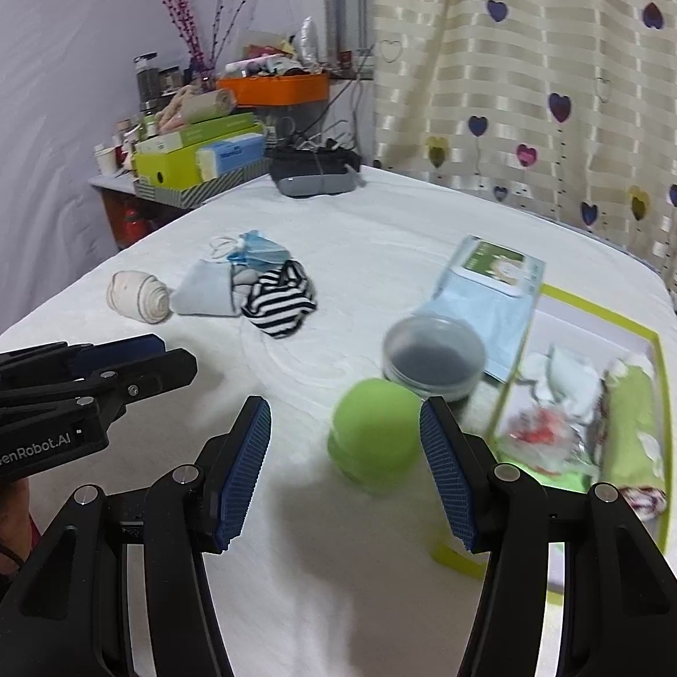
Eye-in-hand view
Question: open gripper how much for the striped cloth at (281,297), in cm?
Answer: 6.8cm, roughly.

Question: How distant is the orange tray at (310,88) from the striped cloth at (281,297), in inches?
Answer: My estimate is 28.7in.

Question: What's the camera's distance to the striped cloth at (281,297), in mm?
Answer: 316mm, roughly.

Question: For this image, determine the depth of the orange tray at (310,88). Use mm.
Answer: Its depth is about 771mm.

